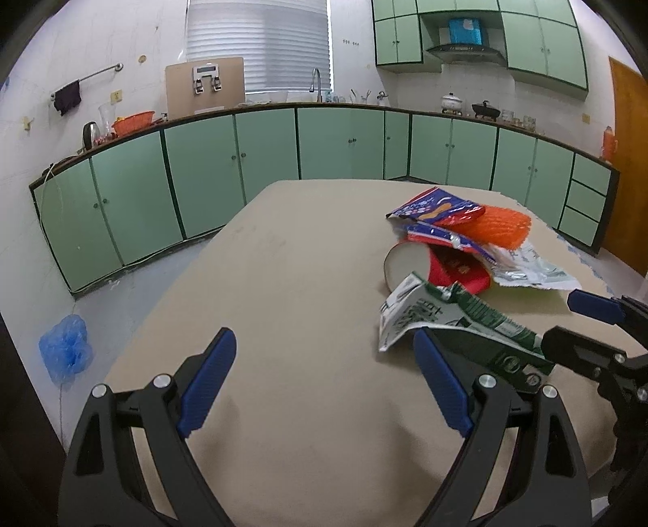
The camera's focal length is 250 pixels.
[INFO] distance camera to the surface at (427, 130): 2.072 meters.
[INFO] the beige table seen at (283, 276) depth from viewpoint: 0.245 meters.
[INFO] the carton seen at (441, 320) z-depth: 0.143 meters.
